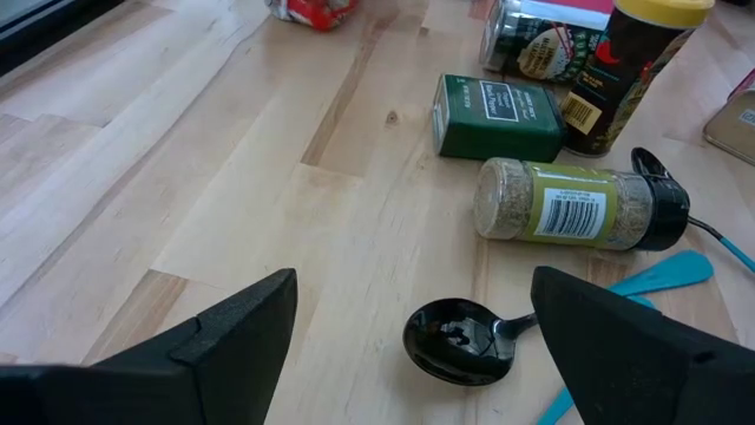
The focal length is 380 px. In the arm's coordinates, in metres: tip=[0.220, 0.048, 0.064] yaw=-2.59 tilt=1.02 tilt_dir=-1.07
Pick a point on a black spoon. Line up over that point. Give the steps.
Black spoon: pixel (459, 342)
Going straight down, the gripper lands at: (387, 369)
Gap right in the image ≈ 0.027 m
Gap up in the image ≈ 0.004 m
Image right, in the arm's axes = (cos(yaw), sin(yaw)) = (cos(-2.59), sin(-2.59)) = (-0.852, -0.524)
Image up, in the arm's axes = (-sin(yaw), cos(yaw)) = (0.524, -0.852)
Move = gap right * image right + gap up * image up = 0.027 * (-0.852, -0.524) + 0.004 * (0.524, -0.852) = (-0.021, -0.018) m
New position = tip + move = (0.220, 0.048) + (-0.021, -0.018) = (0.199, 0.030) m
Length of the move = sqrt((-0.021)^2 + (-0.018)^2) = 0.028 m
Lined up before the move (within 0.02 m)? 0.028 >= 0.02, so no
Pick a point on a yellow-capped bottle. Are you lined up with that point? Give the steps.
Yellow-capped bottle: pixel (632, 71)
Going straight down, the gripper lands at: (387, 369)
Gap right in the image ≈ 0.144 m
Gap up in the image ≈ 0.160 m
Image right, in the arm's axes = (cos(yaw), sin(yaw)) = (cos(-2.59), sin(-2.59)) = (-0.852, -0.524)
Image up, in the arm's axes = (-sin(yaw), cos(yaw)) = (0.524, -0.852)
Move = gap right * image right + gap up * image up = 0.144 * (-0.852, -0.524) + 0.160 * (0.524, -0.852) = (-0.039, -0.212) m
New position = tip + move = (0.220, 0.048) + (-0.039, -0.212) = (0.181, -0.164) m
Length of the move = sqrt((-0.039)^2 + (-0.212)^2) = 0.216 m
Lined up (within 0.02 m)? 0.216 >= 0.02, so no
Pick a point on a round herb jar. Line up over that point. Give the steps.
Round herb jar: pixel (566, 203)
Going straight down, the gripper lands at: (387, 369)
Gap right in the image ≈ 0.089 m
Gap up in the image ≈ 0.073 m
Image right, in the arm's axes = (cos(yaw), sin(yaw)) = (cos(-2.59), sin(-2.59)) = (-0.852, -0.524)
Image up, in the arm's axes = (-sin(yaw), cos(yaw)) = (0.524, -0.852)
Move = gap right * image right + gap up * image up = 0.089 * (-0.852, -0.524) + 0.073 * (0.524, -0.852) = (-0.038, -0.109) m
New position = tip + move = (0.220, 0.048) + (-0.038, -0.109) = (0.182, -0.061) m
Length of the move = sqrt((-0.038)^2 + (-0.109)^2) = 0.115 m
Lined up before the move (within 0.02 m)? 0.115 >= 0.02, so no
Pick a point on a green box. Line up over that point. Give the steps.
Green box: pixel (496, 116)
Going straight down, the gripper lands at: (387, 369)
Gap right in the image ≈ 0.068 m
Gap up in the image ≈ 0.152 m
Image right, in the arm's axes = (cos(yaw), sin(yaw)) = (cos(-2.59), sin(-2.59)) = (-0.852, -0.524)
Image up, in the arm's axes = (-sin(yaw), cos(yaw)) = (0.524, -0.852)
Move = gap right * image right + gap up * image up = 0.068 * (-0.852, -0.524) + 0.152 * (0.524, -0.852) = (0.022, -0.165) m
New position = tip + move = (0.220, 0.048) + (0.022, -0.165) = (0.242, -0.117) m
Length of the move = sqrt(0.022^2 + (-0.165)^2) = 0.166 m
Lined up before the move (within 0.02 m)? 0.166 >= 0.02, so no
